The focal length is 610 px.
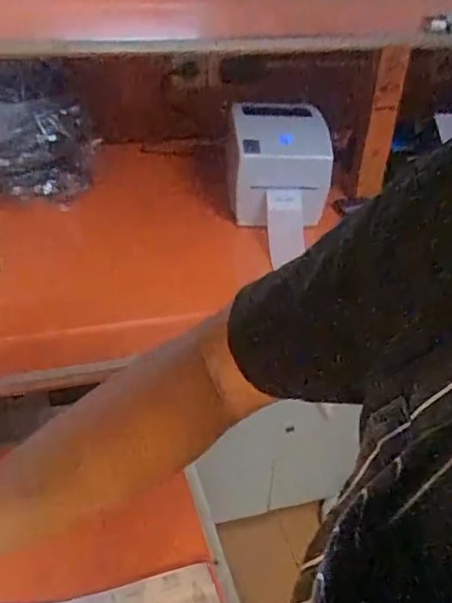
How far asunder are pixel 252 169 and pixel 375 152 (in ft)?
0.943

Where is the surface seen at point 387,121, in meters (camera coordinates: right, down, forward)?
(0.310, -0.345, 1.204)

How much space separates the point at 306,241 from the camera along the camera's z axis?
119.5 centimetres

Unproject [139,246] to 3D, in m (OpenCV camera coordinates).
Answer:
(-0.206, -0.130, 1.461)

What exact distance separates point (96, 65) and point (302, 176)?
1.398 feet

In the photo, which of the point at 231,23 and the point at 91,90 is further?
the point at 231,23

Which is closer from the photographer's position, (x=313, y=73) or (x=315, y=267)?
(x=315, y=267)

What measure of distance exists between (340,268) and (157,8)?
0.623 metres

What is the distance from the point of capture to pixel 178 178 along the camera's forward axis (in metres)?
1.455

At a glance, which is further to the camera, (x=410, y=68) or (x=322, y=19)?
(x=322, y=19)

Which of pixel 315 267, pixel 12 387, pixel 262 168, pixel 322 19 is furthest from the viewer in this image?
pixel 322 19

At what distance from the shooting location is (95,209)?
4.273 feet

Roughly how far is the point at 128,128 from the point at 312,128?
1.375ft

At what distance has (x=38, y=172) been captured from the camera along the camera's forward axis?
3.786 ft

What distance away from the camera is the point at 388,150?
48.88 inches

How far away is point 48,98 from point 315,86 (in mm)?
745

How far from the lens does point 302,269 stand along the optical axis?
1.240 meters

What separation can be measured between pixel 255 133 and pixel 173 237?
443mm

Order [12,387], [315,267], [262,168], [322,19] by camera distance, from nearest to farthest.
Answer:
[12,387] < [262,168] < [315,267] < [322,19]

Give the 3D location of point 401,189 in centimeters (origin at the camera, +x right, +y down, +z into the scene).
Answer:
(36.0, -22.9, 128.0)

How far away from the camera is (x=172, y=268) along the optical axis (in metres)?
1.562

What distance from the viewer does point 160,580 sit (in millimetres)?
662

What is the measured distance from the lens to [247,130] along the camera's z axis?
1137 millimetres
